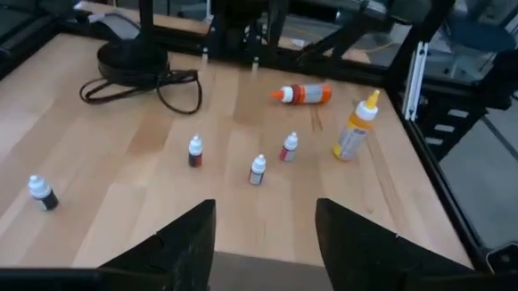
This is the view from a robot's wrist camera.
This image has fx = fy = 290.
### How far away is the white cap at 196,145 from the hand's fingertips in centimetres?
28.6

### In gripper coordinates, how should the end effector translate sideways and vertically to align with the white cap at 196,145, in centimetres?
left: 7.1 and down: 5.3

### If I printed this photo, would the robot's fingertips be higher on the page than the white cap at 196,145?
no

